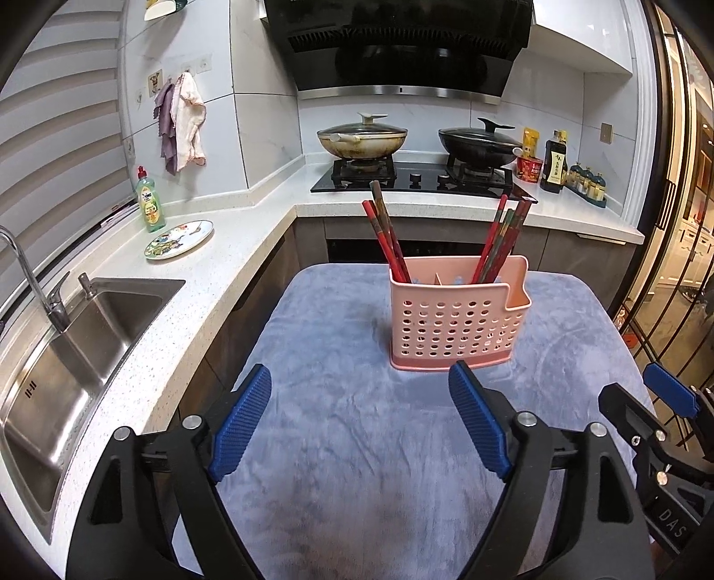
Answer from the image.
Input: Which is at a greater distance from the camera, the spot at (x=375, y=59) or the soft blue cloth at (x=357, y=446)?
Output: The spot at (x=375, y=59).
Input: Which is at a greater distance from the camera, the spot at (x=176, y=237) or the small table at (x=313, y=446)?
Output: The spot at (x=176, y=237).
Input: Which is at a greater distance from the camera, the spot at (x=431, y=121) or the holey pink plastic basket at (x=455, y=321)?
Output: The spot at (x=431, y=121).
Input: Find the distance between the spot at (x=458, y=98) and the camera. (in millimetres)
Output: 954 millimetres.
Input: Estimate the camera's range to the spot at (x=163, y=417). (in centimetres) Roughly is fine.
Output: 26 centimetres.
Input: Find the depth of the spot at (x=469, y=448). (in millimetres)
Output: 265 millimetres.
